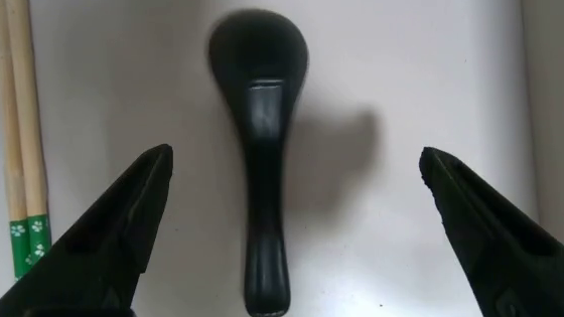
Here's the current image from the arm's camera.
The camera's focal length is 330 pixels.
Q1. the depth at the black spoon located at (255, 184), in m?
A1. 0.165 metres

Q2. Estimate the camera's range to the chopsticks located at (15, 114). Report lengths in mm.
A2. 151 millimetres

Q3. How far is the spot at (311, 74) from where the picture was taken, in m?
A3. 0.173 metres

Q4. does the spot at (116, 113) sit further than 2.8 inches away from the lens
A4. Yes

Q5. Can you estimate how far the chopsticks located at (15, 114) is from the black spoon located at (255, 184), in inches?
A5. 4.7 inches

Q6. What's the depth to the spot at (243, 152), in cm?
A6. 16.6 centimetres

